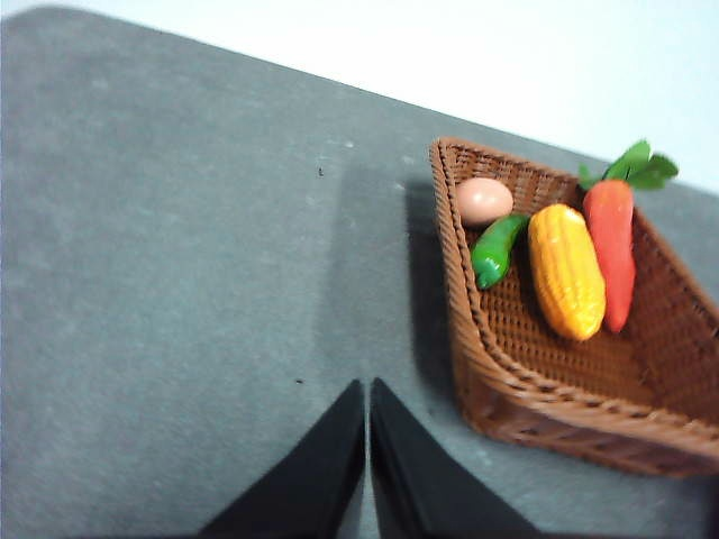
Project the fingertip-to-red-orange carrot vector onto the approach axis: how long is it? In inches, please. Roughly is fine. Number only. 11
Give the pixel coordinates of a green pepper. <493, 250>
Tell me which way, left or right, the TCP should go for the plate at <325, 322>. not found
